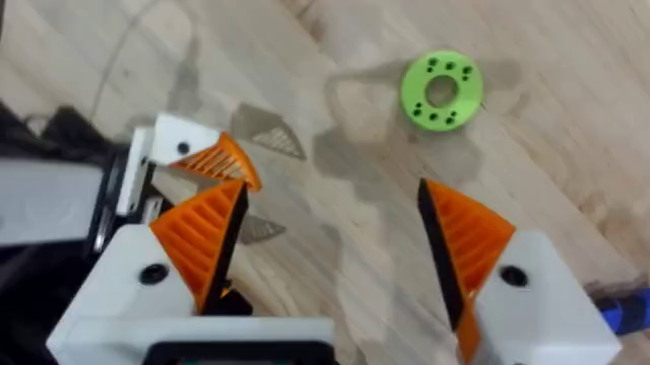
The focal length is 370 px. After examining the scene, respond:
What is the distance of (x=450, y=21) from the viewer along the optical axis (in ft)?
1.352

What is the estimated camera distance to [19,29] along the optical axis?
47.6 centimetres

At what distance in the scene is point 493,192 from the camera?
1.489 feet

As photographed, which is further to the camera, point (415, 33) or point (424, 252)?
point (424, 252)

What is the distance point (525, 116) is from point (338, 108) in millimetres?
216

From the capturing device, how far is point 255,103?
0.462 metres

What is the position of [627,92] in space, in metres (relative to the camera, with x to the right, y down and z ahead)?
(0.328, -0.094, 0.408)

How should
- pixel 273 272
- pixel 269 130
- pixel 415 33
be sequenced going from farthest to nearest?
pixel 273 272
pixel 269 130
pixel 415 33

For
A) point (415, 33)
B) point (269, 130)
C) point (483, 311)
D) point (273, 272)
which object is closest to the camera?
point (483, 311)

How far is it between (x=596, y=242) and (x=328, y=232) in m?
0.331

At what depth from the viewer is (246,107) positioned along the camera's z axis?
1.525 ft

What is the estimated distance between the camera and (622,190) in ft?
1.426

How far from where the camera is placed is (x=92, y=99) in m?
0.488

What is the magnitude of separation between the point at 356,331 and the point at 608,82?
1.436ft

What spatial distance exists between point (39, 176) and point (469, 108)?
0.399 m

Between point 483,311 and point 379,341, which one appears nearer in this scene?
point 483,311

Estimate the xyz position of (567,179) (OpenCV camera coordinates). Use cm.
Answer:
(28.2, 0.3, 44.0)

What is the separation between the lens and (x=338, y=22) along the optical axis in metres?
0.426

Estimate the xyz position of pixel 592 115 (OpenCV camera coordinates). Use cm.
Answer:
(29.7, -7.1, 41.8)

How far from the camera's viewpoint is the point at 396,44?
0.424 meters

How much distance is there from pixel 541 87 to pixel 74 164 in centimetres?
46.3

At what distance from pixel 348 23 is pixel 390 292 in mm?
349

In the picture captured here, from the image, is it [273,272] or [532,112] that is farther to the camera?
[273,272]
